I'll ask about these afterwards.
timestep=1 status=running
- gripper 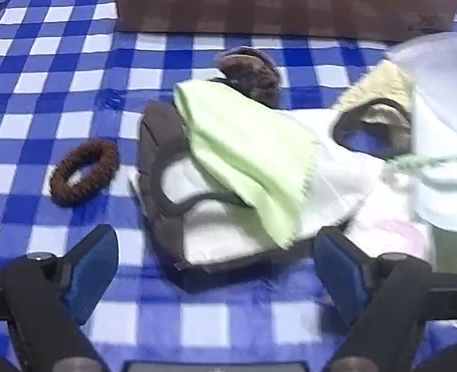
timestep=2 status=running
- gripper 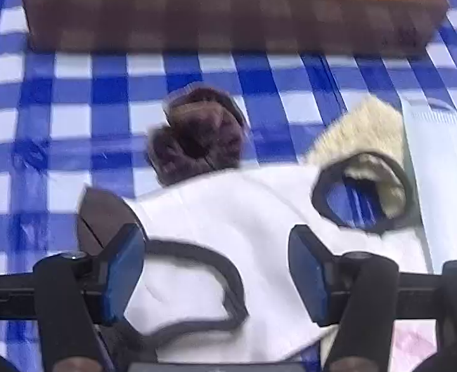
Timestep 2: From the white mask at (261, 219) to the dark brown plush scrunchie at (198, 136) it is 7 cm.
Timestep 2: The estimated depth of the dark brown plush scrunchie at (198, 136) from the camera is 29 cm.
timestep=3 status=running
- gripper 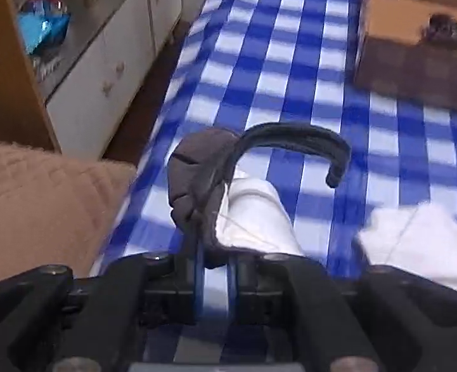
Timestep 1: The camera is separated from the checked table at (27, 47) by 44 cm.
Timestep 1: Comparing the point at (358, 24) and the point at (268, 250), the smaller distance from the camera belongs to the point at (268, 250).
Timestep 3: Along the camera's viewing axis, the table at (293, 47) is 49 cm out.
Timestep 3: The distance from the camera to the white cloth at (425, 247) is 30 cm.
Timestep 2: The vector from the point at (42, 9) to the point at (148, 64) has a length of 9 cm.
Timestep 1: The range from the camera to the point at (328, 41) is 44 cm.
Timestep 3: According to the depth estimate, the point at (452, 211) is 36 cm from the camera.
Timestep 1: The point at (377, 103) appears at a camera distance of 35 cm.
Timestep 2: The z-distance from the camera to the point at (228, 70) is 36 cm.
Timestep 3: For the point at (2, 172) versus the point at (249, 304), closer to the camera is the point at (249, 304).
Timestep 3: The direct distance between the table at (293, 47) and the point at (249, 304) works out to 43 cm.
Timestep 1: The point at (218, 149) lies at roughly 29 cm from the camera.
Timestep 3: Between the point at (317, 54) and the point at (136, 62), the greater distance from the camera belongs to the point at (136, 62).
